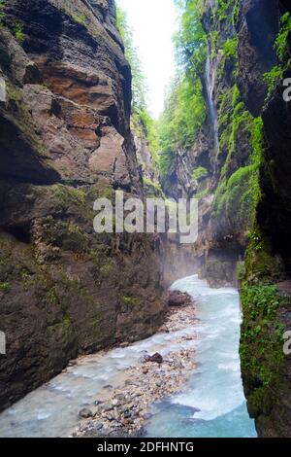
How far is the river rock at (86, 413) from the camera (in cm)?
640.0
